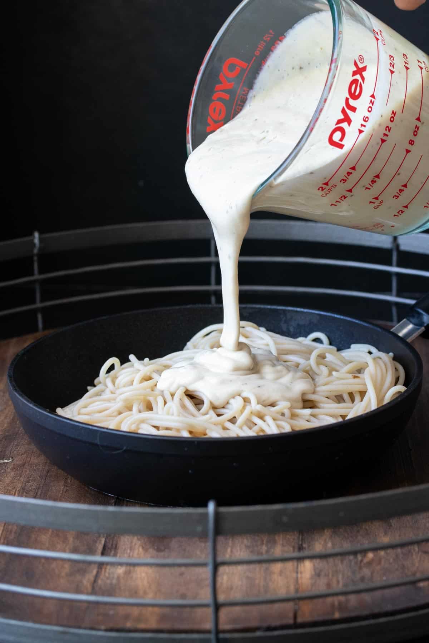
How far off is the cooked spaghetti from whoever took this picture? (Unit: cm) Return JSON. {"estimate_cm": 70}
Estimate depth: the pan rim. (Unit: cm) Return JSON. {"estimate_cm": 62}
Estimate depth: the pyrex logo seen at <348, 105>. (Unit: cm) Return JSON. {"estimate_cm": 62}
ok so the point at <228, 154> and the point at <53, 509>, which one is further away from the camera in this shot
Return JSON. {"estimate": "point at <228, 154>"}
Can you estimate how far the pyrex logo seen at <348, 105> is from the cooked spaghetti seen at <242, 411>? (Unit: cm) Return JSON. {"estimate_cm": 20}
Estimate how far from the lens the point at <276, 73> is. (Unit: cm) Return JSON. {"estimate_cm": 73}
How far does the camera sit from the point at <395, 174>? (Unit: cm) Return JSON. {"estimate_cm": 65}
